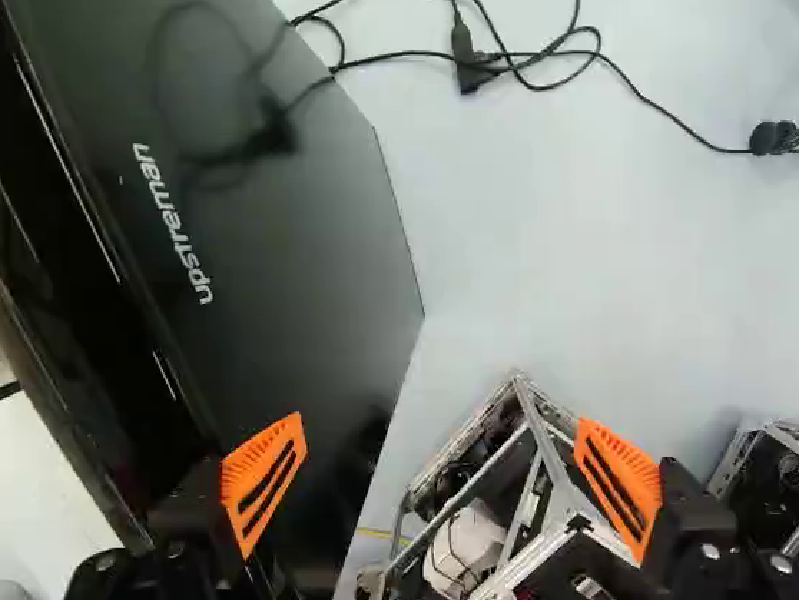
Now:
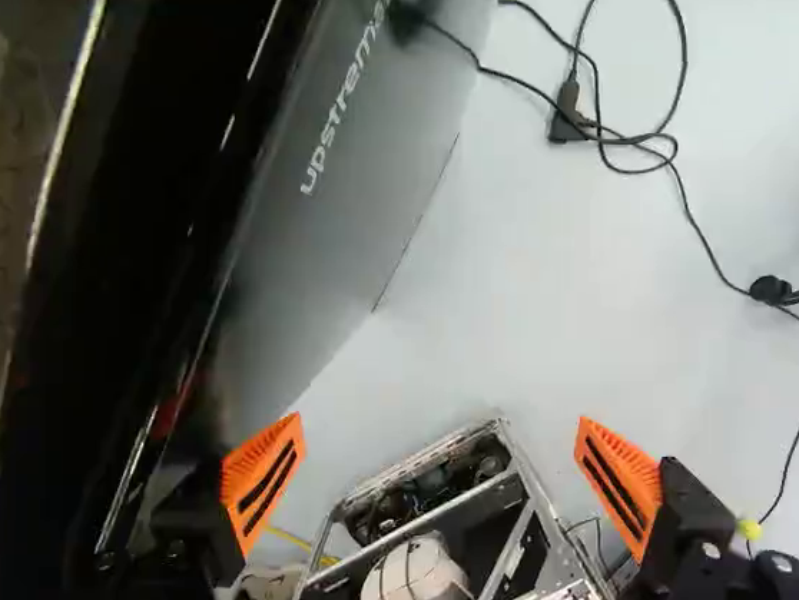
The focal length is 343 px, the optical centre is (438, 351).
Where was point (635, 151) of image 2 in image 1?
[554, 60]
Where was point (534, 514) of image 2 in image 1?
[542, 462]
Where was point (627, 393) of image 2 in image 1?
[647, 307]
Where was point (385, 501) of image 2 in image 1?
[441, 483]
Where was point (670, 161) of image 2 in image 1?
[598, 52]
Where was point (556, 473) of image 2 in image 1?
[601, 410]
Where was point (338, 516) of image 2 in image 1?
[409, 506]
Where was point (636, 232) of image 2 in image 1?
[590, 141]
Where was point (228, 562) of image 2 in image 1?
on the gripper
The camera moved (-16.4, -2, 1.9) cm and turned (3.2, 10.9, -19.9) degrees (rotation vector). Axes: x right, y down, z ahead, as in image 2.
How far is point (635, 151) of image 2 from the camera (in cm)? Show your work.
In image 1: (554, 60)
Lens distortion: small
Corrected for the turn = (554, 60) rotated by (-3.2, -10.9, 19.9) degrees = (561, 148)
Parallax in x = 561 − 635 = -74 px
Pixels from centre = 561 − 438 = 123 px
Depth = (focal length × move right − pixels from centre × move ahead) / parallax = (343 × (-16.4) − 123 × 1.9) / (-74) = (-5625.2 − 233.7) / (-74) = -5858.9 / (-74) = 79.2 cm
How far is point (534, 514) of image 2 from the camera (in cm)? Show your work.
In image 1: (542, 462)
Lens distortion: small
Corrected for the turn = (542, 462) rotated by (-3.2, -10.9, 19.9) degrees = (430, 498)
Parallax in x = 430 − 534 = -104 px
Pixels from centre = 430 − 438 = -8 px
Depth = (focal length × move right − pixels from centre × move ahead) / parallax = (343 × (-16.4) − (-8) × 1.9) / (-104) = (-5625.2 − (-15.2)) / (-104) = -5610 / (-104) = 53.9 cm
